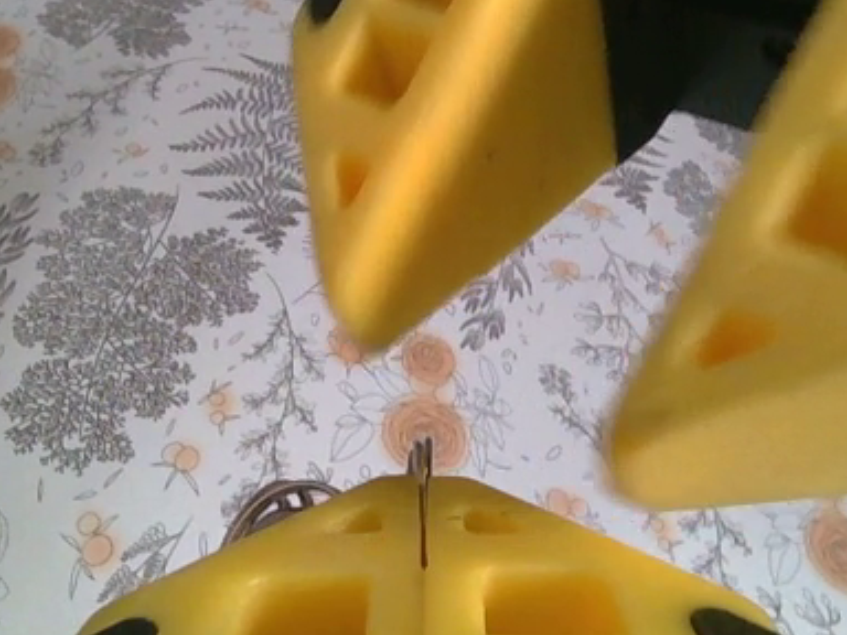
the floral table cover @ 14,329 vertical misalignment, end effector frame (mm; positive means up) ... -141
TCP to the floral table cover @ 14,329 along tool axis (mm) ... 243
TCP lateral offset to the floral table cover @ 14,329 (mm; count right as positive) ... -174
